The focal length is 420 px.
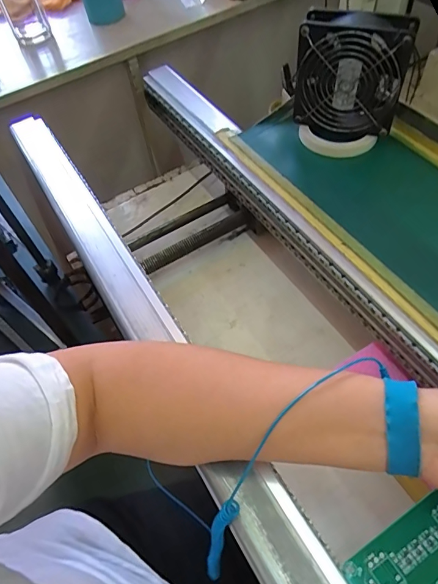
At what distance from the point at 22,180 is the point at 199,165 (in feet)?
1.14

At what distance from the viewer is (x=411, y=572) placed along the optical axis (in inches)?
11.35

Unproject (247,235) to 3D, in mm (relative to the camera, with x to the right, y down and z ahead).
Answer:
(41, -82, 610)

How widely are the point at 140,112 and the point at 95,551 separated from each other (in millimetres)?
693

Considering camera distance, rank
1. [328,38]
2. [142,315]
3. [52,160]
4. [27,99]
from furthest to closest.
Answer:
[52,160], [27,99], [328,38], [142,315]

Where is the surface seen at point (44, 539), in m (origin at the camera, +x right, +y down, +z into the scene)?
(-0.171, 0.243, 0.417)

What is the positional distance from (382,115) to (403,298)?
0.805ft

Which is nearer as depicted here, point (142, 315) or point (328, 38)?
point (142, 315)

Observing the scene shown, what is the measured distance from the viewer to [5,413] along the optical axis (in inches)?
9.51

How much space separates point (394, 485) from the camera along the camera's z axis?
1.326 ft

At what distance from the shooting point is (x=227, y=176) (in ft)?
1.86

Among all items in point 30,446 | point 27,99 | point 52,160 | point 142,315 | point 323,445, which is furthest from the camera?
point 52,160

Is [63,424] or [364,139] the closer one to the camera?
[63,424]

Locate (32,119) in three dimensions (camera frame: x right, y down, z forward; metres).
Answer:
(-0.272, -0.252, 0.617)

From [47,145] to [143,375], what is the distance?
530 millimetres

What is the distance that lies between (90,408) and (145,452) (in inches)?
2.07

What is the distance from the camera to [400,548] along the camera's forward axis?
296 millimetres

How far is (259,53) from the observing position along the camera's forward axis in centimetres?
89.7

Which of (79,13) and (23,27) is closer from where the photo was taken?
(23,27)

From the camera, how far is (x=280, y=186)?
0.50m

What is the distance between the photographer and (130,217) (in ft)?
2.11

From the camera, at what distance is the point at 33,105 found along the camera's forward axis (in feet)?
2.10

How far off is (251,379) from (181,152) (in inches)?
27.83
